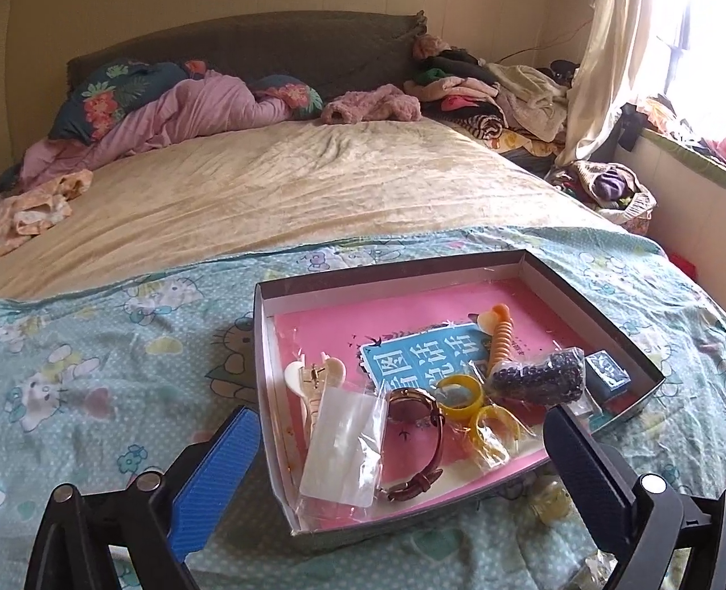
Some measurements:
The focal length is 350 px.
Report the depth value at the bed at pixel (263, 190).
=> roughly 0.611 m
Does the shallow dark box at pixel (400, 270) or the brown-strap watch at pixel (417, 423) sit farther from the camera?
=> the shallow dark box
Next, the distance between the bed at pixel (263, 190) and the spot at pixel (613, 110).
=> roughly 1.738 m
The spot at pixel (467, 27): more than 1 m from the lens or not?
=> yes
